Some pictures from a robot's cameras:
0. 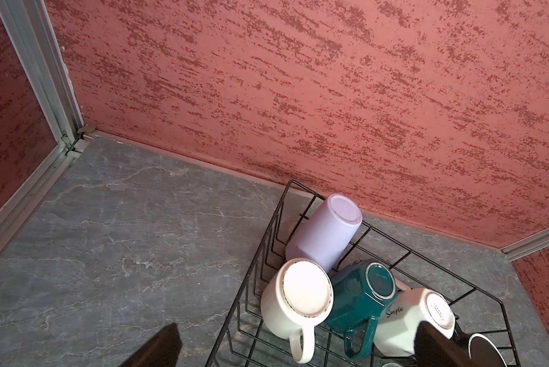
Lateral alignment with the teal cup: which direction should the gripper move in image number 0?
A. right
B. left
A.
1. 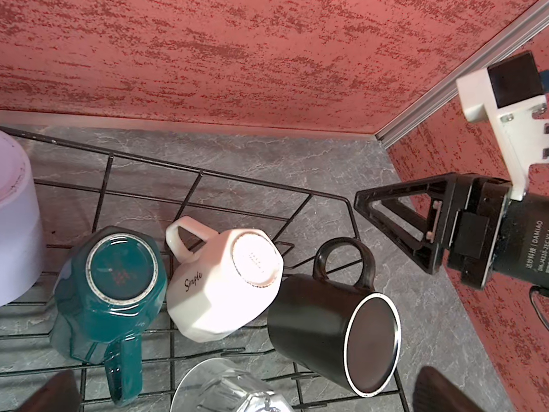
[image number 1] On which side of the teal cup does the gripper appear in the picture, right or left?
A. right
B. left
A.
